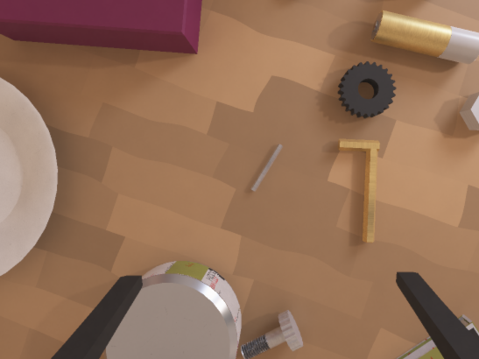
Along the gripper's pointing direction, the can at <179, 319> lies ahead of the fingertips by 3 inches.
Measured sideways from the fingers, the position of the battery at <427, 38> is 4 inches right.
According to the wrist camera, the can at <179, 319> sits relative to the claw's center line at 3 inches down.
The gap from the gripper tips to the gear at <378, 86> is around 6 inches.
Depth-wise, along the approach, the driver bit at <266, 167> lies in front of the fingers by 5 inches.
